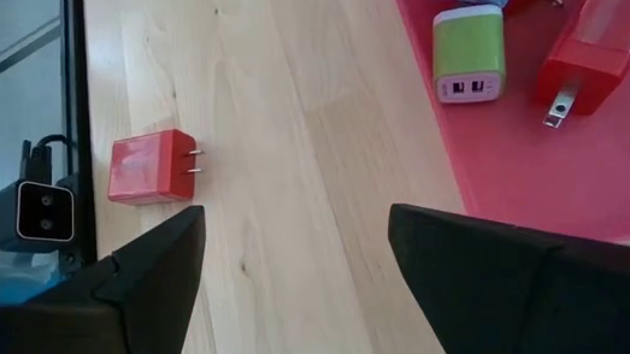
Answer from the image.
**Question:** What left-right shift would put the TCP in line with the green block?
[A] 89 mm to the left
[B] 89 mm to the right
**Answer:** B

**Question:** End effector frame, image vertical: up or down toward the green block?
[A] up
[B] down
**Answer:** A

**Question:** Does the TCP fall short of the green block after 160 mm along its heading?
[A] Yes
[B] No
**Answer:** B

